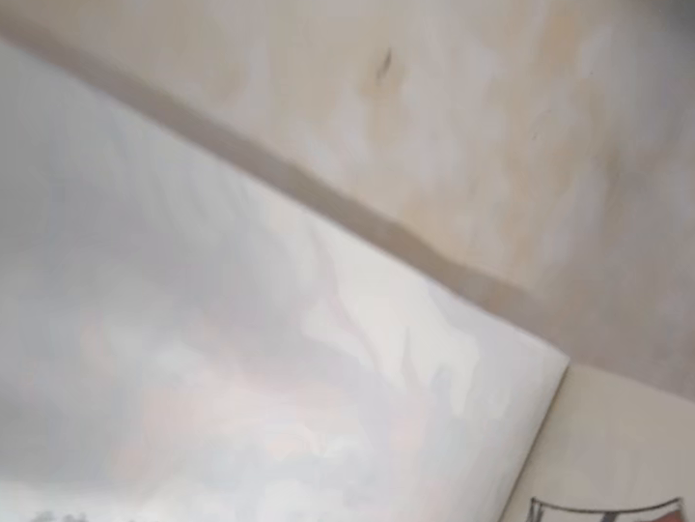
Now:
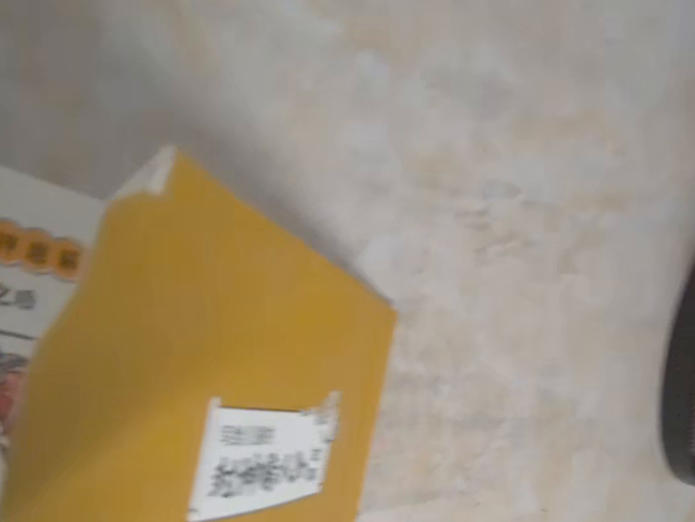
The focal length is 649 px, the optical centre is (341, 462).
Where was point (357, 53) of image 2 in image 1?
out of view
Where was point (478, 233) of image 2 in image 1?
out of view
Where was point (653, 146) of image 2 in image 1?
out of view
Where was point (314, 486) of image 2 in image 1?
moved
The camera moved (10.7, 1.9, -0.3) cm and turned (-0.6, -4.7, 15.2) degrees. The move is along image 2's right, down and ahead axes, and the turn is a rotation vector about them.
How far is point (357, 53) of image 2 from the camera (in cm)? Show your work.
In image 1: out of view, so can't triangulate
Depth by eye ≈ 20.6 cm
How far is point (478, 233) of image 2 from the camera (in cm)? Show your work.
In image 1: out of view, so can't triangulate
Depth by eye ≈ 26.6 cm
